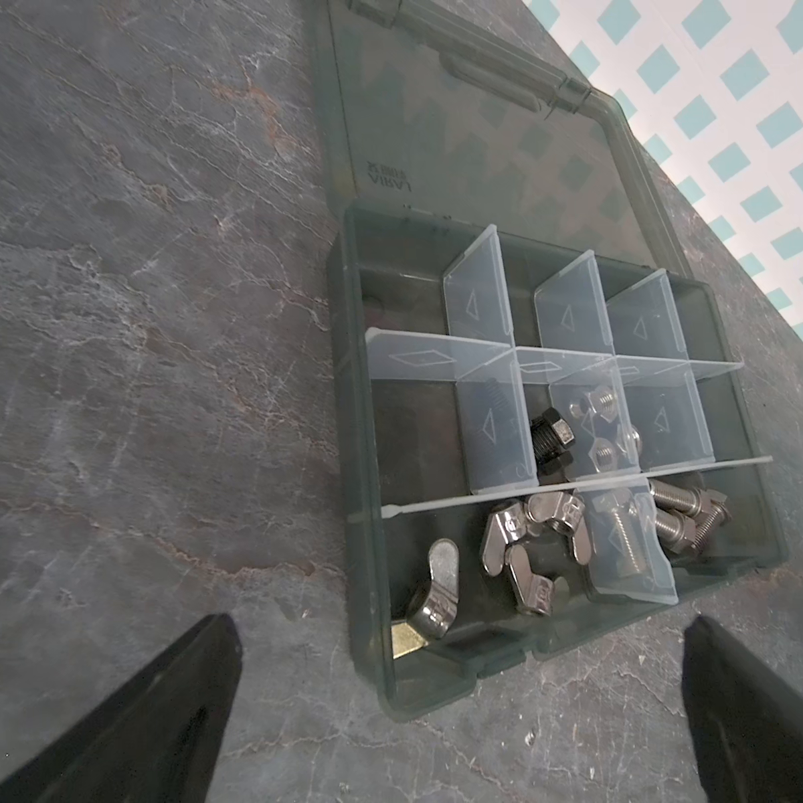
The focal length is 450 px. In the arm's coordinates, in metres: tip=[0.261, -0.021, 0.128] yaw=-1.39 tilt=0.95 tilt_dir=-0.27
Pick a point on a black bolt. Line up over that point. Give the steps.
Black bolt: pixel (551, 437)
Going straight down, the gripper lands at: (302, 607)
Gap right in the image ~ 0.123 m
Gap up in the image ~ 0.078 m
Image right, in the arm's axes = (cos(yaw), sin(yaw)) = (cos(-1.39), sin(-1.39)) = (0.180, -0.984)
Image up, in the arm's axes = (-sin(yaw), cos(yaw)) = (0.984, 0.180)
Move = gap right * image right + gap up * image up = 0.123 * (0.180, -0.984) + 0.078 * (0.984, 0.180) = (0.099, -0.107) m
New position = tip + move = (0.261, -0.021) + (0.099, -0.107) = (0.360, -0.128) m
Length of the move = sqrt(0.099**2 + (-0.107)**2) = 0.146 m
Lined up before moving (within 0.02 m)? 0.146 >= 0.02, so no
